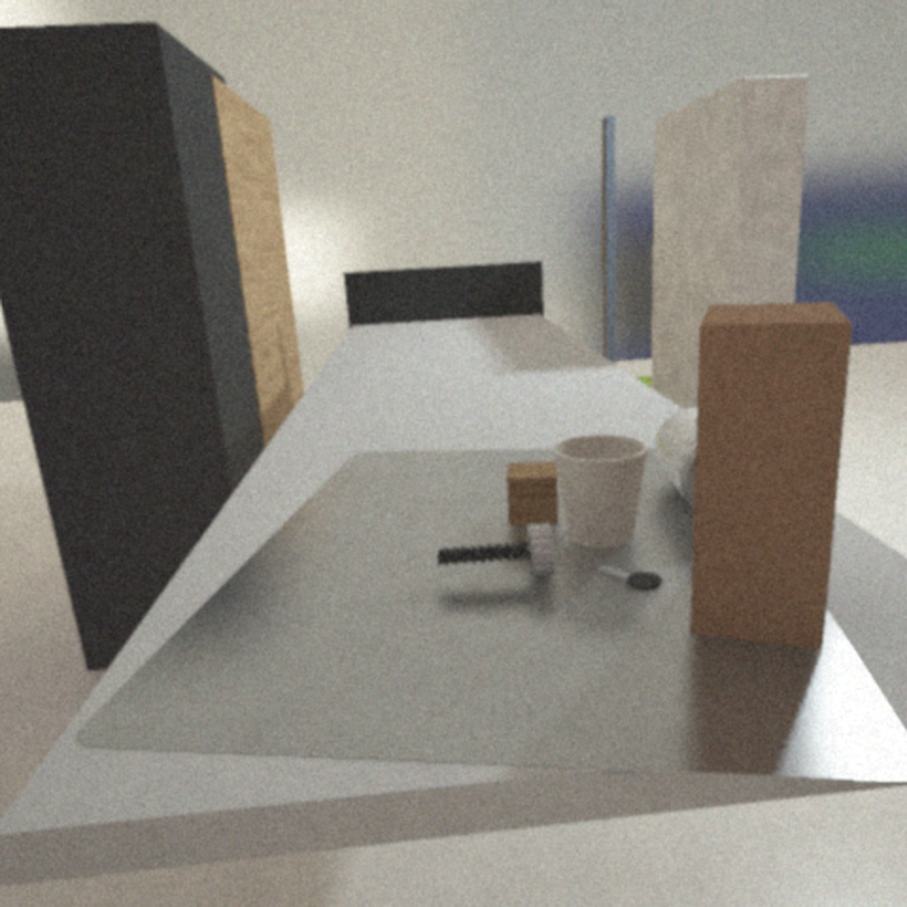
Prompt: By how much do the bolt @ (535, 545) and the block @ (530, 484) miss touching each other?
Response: 7.6 centimeters

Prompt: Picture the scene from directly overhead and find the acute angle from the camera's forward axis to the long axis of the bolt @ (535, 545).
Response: 89 degrees

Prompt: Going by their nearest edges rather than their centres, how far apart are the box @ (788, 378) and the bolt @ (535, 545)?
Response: 9.8 centimeters

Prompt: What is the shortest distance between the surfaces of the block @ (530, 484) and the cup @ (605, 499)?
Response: 1.0 centimeters

